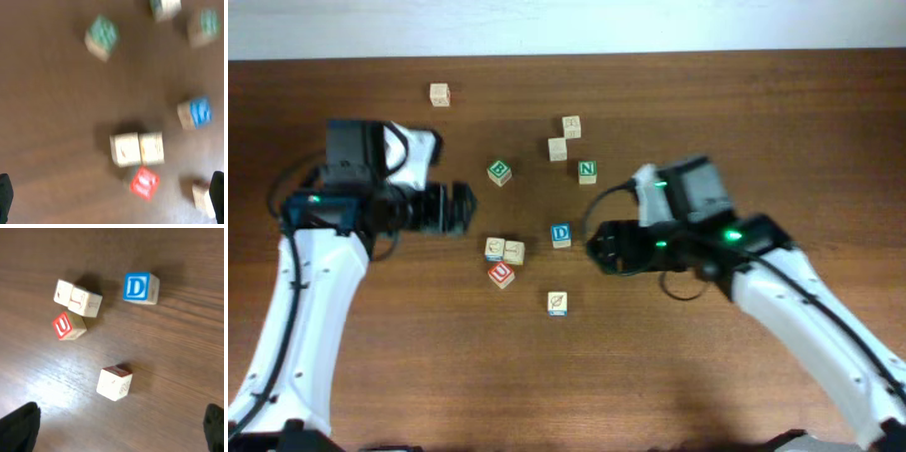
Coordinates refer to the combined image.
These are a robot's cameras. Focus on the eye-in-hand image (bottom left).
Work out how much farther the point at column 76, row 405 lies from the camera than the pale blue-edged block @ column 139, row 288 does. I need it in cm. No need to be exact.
9
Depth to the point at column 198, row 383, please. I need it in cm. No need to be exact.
22
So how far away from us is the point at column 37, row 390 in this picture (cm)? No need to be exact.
36
